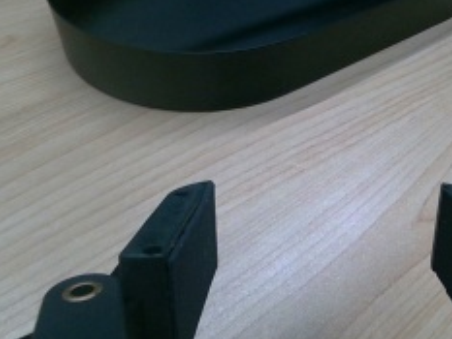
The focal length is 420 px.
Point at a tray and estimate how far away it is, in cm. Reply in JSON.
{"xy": [194, 74], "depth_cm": 18.2}
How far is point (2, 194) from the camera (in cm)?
15.7
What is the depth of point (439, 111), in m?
0.211
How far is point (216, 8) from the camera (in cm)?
26.1
